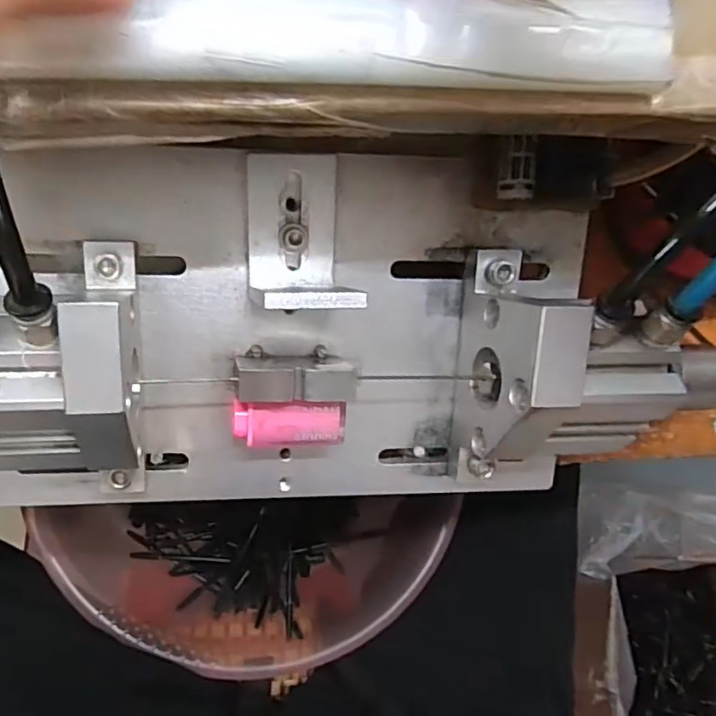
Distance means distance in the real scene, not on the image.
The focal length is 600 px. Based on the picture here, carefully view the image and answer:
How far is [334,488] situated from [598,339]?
133mm

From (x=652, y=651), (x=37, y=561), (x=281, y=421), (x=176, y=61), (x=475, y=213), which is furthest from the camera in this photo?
(x=652, y=651)

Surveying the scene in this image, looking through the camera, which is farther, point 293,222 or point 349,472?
point 349,472

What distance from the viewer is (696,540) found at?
67.7 centimetres

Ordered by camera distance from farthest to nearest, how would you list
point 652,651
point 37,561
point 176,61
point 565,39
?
1. point 652,651
2. point 37,561
3. point 565,39
4. point 176,61

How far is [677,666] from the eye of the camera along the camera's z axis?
89.4cm

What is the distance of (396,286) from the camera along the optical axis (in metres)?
0.280

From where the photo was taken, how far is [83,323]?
184 millimetres

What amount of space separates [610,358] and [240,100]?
17.2cm

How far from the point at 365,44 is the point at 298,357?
0.446 ft

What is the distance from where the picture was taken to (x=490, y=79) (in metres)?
0.183

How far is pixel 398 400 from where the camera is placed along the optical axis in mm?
290

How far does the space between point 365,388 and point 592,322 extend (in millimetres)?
99

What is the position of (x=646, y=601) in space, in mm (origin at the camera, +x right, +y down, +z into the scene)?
(396, 344, 891)

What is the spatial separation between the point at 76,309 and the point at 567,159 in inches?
8.22

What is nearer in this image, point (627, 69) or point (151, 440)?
point (627, 69)

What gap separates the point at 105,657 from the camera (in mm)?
385

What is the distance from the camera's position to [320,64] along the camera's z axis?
17.2 cm

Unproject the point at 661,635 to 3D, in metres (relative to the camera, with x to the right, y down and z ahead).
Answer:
(0.416, 0.390, 0.888)

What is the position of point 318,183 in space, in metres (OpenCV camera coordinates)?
(-0.018, -0.073, 0.257)

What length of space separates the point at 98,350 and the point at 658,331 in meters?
0.206

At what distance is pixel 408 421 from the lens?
0.961 ft

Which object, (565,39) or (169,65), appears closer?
(169,65)
